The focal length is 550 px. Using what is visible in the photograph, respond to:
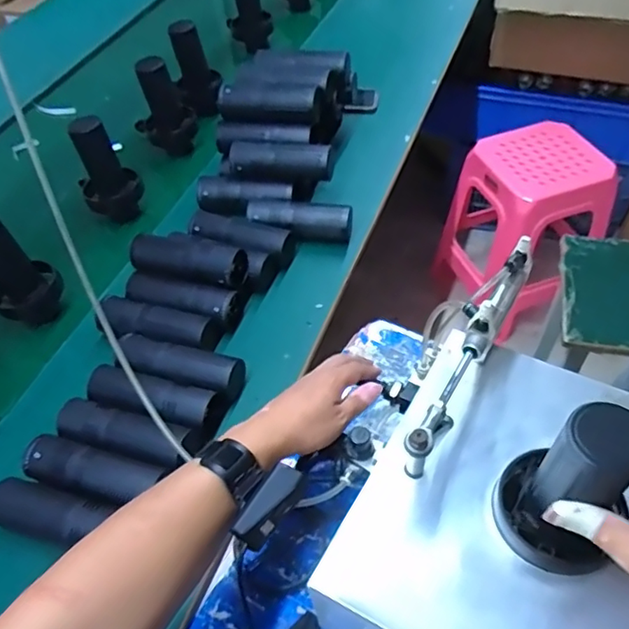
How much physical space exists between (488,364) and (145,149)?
2.844ft

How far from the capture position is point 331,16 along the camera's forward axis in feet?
5.05

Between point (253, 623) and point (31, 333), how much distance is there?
1.746 feet

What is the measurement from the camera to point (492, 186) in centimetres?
152.5

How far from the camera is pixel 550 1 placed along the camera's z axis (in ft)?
4.83

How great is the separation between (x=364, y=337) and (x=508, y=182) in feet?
2.88

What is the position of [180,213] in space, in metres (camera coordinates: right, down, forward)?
(-0.237, -0.174, 1.013)

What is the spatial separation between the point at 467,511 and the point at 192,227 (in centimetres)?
62.1

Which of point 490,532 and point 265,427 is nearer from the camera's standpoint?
point 490,532

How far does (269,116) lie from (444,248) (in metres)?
1.00

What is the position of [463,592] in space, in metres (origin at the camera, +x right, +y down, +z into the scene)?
(0.116, 0.217, 0.405)

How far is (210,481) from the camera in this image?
43.8cm

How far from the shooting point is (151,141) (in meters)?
1.14

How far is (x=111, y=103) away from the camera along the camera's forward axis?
133.1 cm

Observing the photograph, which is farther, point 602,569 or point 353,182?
point 353,182

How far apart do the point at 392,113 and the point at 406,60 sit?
0.26m

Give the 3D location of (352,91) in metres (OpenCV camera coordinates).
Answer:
(0.072, -0.406, 1.081)

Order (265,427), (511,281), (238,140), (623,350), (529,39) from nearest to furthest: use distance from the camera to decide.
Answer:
(265,427)
(511,281)
(623,350)
(238,140)
(529,39)

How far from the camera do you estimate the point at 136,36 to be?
4.717 ft

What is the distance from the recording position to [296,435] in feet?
1.63

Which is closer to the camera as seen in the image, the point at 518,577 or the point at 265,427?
the point at 518,577

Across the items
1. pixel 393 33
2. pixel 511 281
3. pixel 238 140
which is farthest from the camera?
pixel 393 33

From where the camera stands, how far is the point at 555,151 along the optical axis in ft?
4.98
